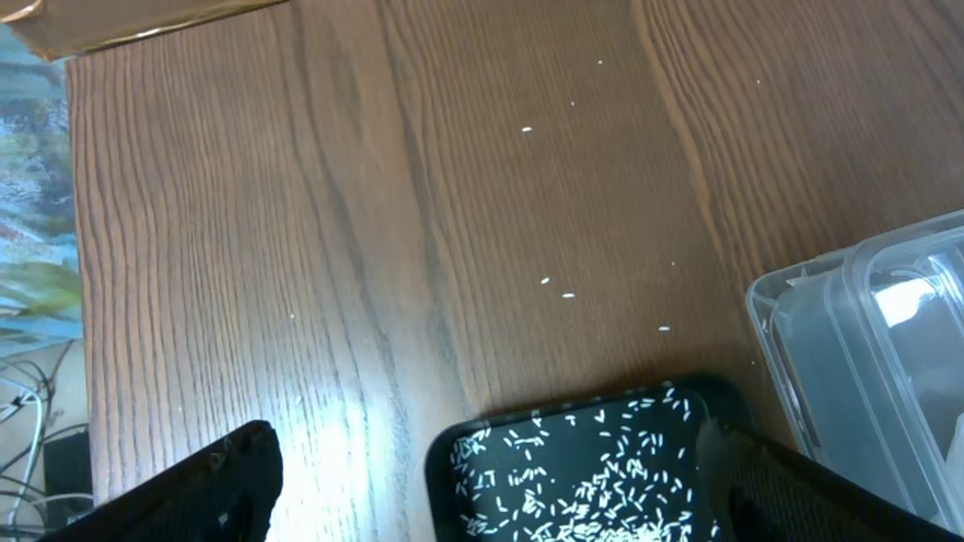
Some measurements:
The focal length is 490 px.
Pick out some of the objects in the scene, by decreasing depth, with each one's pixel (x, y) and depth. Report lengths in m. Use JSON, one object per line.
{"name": "black plastic tray", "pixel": [624, 462], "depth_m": 0.307}
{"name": "clear plastic container", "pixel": [863, 344], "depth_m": 0.227}

